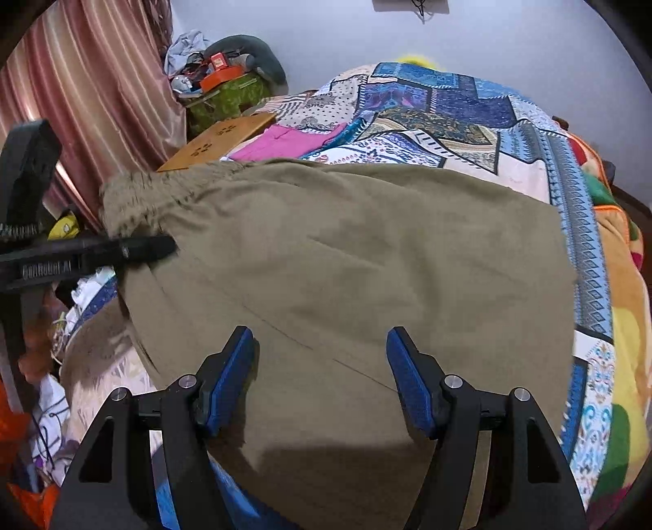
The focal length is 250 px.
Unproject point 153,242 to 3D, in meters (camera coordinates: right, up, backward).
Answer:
(-0.122, 0.020, -0.157)

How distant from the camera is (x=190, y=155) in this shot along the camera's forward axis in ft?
2.307

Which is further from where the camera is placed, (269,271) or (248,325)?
(269,271)

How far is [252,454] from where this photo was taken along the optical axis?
81 mm

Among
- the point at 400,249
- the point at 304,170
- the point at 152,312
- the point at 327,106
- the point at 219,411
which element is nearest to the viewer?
the point at 219,411

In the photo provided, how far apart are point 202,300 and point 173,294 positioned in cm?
2.4

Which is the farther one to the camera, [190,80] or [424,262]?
[190,80]

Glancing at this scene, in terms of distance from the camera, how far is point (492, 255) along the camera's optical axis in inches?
6.04

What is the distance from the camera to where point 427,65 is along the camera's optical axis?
31.63 inches

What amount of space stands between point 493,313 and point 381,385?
84mm

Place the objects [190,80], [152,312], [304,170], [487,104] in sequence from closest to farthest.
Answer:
1. [152,312]
2. [304,170]
3. [487,104]
4. [190,80]

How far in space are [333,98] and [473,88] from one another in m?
0.402

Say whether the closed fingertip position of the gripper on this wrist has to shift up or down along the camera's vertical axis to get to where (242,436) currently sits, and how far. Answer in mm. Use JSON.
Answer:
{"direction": "down", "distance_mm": 34}

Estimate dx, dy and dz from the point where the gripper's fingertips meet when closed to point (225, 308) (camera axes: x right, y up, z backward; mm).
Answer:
(-53, 15, -5)

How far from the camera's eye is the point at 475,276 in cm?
14.2

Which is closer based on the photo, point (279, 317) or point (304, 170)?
point (279, 317)

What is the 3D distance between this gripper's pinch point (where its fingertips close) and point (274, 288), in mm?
39

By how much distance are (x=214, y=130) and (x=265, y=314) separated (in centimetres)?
95.3

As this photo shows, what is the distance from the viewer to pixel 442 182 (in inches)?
8.20

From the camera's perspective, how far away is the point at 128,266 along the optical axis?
5.91 inches

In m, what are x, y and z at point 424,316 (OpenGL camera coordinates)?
(0.058, -0.025, -0.128)

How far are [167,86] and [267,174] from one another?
1884 mm

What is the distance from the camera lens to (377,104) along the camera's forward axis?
53.2 centimetres

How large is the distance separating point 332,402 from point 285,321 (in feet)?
0.159

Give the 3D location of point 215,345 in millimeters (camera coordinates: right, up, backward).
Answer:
(-52, -38, -117)

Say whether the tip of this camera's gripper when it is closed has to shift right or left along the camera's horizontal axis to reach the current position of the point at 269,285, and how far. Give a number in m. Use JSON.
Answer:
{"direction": "left", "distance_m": 0.029}

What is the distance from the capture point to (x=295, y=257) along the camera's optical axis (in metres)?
0.151
